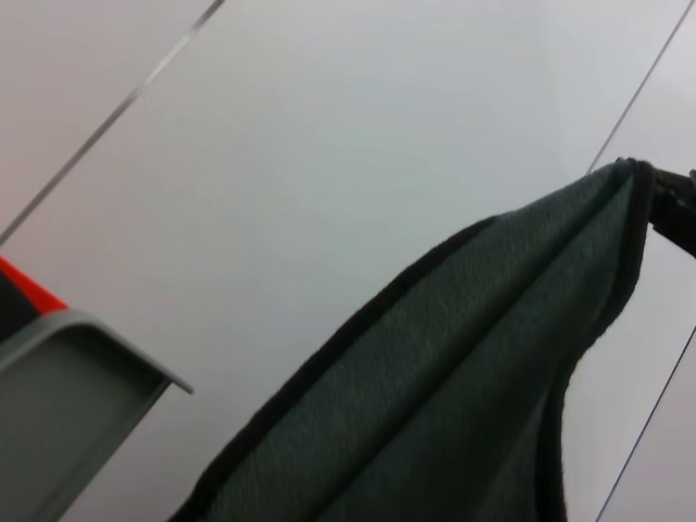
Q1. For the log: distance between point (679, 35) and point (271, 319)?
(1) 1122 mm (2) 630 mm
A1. (2)

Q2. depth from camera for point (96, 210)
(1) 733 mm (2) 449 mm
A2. (2)

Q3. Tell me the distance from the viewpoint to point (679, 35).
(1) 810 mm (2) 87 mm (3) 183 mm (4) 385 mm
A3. (1)

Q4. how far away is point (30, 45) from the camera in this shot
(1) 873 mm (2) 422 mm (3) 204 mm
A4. (2)

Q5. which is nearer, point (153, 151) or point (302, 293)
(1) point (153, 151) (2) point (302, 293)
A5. (1)

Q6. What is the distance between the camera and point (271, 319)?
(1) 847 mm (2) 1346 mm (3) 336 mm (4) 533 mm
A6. (4)

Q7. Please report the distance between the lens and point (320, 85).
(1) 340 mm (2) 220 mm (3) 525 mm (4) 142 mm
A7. (3)

